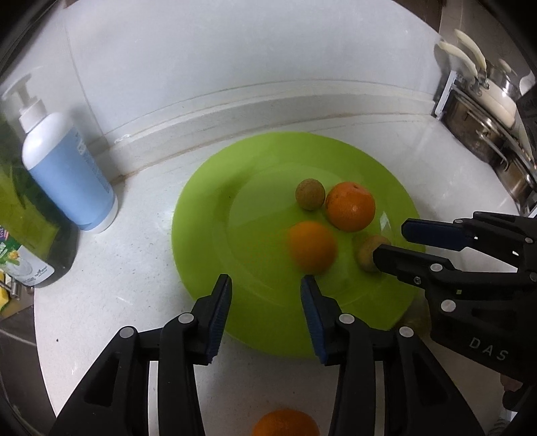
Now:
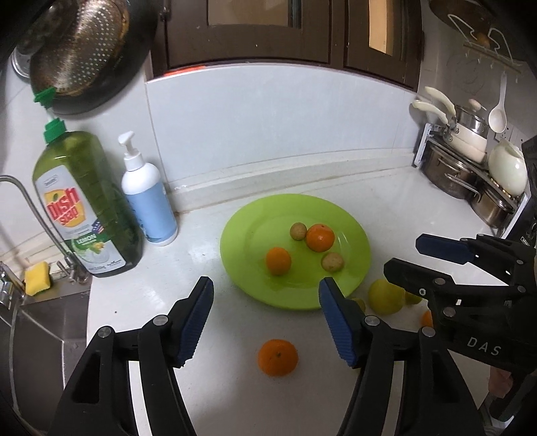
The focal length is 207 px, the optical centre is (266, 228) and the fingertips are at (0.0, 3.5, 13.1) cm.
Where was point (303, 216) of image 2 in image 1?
[317, 169]
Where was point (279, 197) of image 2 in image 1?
[274, 137]
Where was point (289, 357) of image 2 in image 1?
out of view
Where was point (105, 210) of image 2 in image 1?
[4, 205]
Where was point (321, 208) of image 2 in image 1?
[344, 157]
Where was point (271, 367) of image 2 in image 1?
out of view
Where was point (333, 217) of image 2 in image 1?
[364, 172]
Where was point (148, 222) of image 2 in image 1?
[67, 202]
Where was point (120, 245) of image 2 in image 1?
[41, 248]
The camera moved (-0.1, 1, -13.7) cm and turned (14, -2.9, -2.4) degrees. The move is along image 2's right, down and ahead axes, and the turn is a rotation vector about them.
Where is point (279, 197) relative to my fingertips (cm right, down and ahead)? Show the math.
Same point in image 1: (274, 137)
Lens distortion: small
Without the rotation = (274, 137) rotated by (-14, 2.9, 2.4) degrees = (286, 193)
Parallax in x = 286 − 279 = 7 px, too small to triangulate
Depth by eye ≈ 36.8 cm
Right of the camera ≈ 2.5 cm
Down from the camera ≈ -5.6 cm
Offset = (right, down, depth) − fingertips = (2.5, -5.6, 36.8) − (0.0, 3.5, 13.1) = (2.5, -9.1, 23.7) cm
Between the fingers? no
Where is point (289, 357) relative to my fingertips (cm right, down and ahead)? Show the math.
Same point in image 1: out of view, so can't triangulate
Depth by eye ≈ 16.7 cm
Right of the camera ≈ 2.2 cm
Down from the camera ≈ 12.3 cm
Offset = (right, down, depth) − fingertips = (2.2, 12.3, 16.7) − (0.0, 3.5, 13.1) = (2.2, 8.8, 3.6) cm
Between the fingers? no
